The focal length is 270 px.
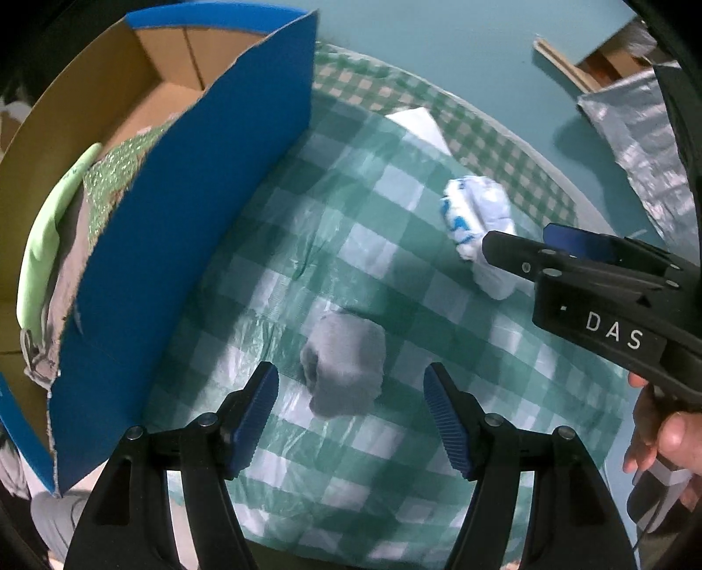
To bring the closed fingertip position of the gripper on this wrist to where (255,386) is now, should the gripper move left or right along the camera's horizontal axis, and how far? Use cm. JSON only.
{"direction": "left", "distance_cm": 3.4}

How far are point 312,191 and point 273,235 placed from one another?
0.043 metres

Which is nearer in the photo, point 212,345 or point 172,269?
point 172,269

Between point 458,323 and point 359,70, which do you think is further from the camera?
point 359,70

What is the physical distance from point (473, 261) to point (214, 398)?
0.206 metres

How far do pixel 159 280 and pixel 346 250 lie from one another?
12.2cm

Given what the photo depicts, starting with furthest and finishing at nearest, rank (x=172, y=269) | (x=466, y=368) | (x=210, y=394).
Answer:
(x=466, y=368) → (x=210, y=394) → (x=172, y=269)

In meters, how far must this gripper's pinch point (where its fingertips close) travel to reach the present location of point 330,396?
0.029

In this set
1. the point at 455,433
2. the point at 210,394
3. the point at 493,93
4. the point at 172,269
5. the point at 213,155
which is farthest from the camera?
the point at 493,93

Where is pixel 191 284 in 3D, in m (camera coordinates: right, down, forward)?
(-0.107, -0.007, 0.162)

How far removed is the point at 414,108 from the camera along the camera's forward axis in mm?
563

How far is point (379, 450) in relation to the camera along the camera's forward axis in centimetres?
17.8

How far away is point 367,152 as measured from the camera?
0.196 metres

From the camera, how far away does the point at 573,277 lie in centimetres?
6.6

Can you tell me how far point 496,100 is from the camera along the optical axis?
1.613 ft

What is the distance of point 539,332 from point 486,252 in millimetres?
145

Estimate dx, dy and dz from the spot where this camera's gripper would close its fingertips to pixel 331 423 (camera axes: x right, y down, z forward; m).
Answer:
(-0.012, 0.056, 0.044)

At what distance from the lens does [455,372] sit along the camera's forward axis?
190 millimetres

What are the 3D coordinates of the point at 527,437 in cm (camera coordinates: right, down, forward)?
(5.7, 4.6, 6.4)

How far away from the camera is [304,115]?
168 millimetres

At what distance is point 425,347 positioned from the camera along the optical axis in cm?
18.8

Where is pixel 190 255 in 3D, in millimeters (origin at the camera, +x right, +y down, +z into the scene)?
(-94, -23, 140)

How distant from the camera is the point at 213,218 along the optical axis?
0.471ft

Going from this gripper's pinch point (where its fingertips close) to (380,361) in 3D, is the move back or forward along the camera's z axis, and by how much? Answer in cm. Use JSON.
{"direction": "forward", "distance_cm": 2.1}

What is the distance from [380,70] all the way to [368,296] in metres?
0.707

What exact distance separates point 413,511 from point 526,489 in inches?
5.83

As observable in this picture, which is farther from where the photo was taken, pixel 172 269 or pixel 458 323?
pixel 458 323
